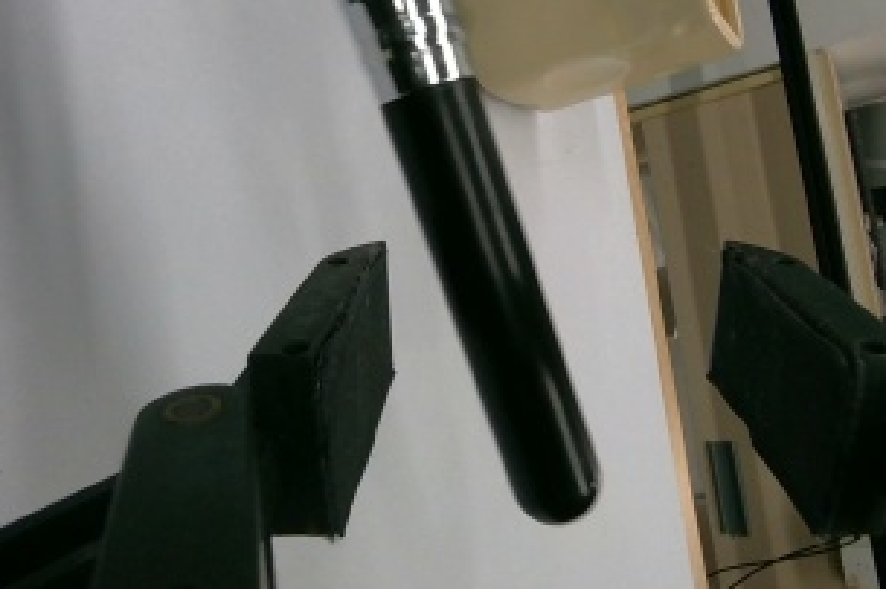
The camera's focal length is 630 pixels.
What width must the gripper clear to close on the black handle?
1.4 cm.
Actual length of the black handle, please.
7.7 cm.
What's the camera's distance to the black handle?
9.9 cm.
